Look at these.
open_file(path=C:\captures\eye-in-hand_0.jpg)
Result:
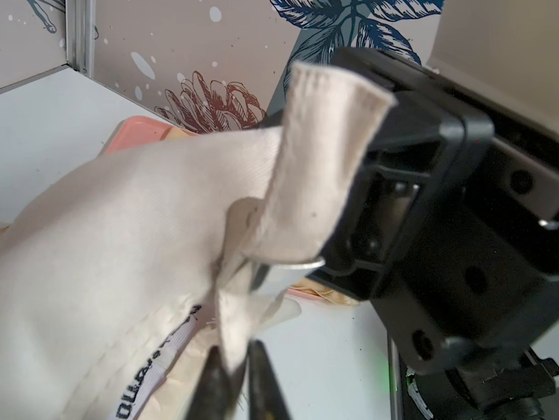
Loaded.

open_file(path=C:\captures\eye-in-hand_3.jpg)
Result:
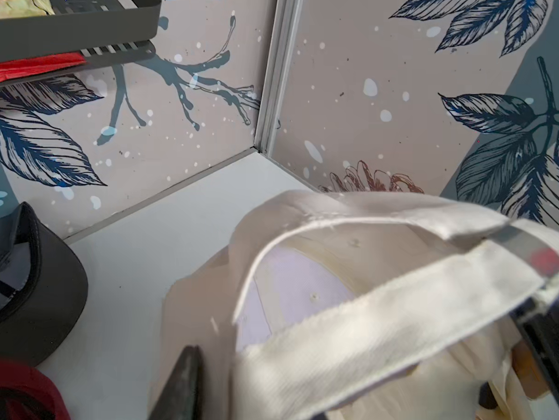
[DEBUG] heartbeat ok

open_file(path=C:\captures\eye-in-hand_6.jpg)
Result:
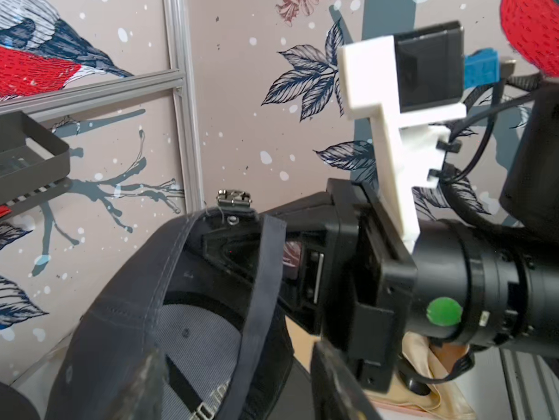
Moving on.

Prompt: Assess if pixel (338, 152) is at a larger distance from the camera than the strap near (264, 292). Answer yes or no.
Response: Yes

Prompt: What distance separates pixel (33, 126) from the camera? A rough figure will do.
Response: 15 inches

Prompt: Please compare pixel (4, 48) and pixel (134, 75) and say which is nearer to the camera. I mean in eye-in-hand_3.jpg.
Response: Pixel (4, 48)

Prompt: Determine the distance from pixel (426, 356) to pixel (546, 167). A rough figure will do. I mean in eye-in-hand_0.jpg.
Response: 2 inches

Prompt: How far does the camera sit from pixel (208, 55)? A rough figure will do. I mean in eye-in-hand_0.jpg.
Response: 22 inches

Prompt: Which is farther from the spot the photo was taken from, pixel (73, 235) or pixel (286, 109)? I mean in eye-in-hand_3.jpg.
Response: Pixel (286, 109)

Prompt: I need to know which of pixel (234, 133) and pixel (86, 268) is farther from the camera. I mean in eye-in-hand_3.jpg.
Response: Pixel (234, 133)

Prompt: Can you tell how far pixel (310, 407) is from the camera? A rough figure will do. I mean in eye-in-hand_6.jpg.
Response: 11 inches

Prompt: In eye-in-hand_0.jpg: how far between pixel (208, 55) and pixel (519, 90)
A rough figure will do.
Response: 23 inches

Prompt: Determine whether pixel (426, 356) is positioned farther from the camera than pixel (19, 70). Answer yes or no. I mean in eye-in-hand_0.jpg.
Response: No

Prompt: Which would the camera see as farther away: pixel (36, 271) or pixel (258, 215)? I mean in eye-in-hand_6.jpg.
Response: Pixel (36, 271)

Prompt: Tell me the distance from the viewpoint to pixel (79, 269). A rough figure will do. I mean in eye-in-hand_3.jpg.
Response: 16 inches

